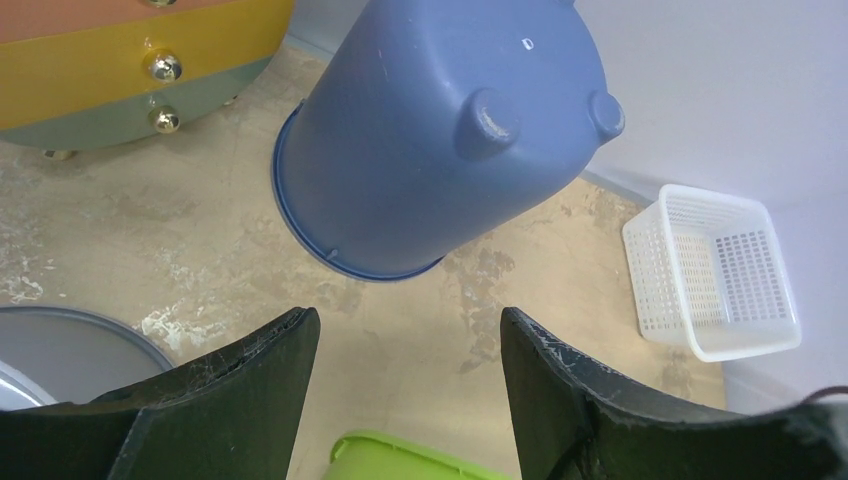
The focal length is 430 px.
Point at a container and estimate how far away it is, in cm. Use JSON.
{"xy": [457, 117], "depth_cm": 25.5}
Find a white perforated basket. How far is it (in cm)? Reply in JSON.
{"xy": [708, 272], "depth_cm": 84.3}
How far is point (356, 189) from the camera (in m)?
0.346
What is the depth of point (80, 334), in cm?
34.4
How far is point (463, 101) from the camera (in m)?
0.254
